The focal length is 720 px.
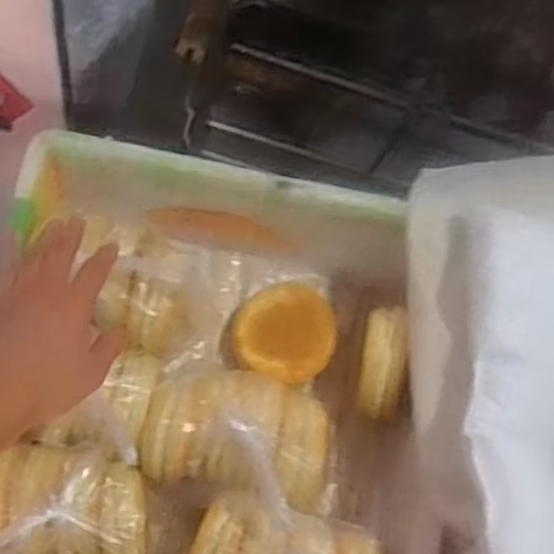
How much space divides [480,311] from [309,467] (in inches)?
7.26

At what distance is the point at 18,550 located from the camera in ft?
1.772

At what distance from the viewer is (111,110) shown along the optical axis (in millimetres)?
1604

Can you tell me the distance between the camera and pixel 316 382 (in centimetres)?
74.8

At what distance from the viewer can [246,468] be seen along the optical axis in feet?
1.970

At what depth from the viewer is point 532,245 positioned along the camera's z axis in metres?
0.650

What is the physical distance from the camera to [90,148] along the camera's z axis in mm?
660

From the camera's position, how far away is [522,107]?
1266mm

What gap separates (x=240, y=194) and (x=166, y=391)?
19.5cm

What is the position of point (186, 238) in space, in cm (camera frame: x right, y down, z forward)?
(-9.5, -3.7, 74.9)

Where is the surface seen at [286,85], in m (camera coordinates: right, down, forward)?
(0.002, -0.319, 1.364)

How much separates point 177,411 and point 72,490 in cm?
11.3

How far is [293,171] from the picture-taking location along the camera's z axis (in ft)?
4.794

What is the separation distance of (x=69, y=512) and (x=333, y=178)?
3.346ft

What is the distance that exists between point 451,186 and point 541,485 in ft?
0.904

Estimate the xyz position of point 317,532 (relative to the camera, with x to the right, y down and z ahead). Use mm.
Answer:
(34, 214, 595)

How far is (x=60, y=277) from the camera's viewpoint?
1.810ft
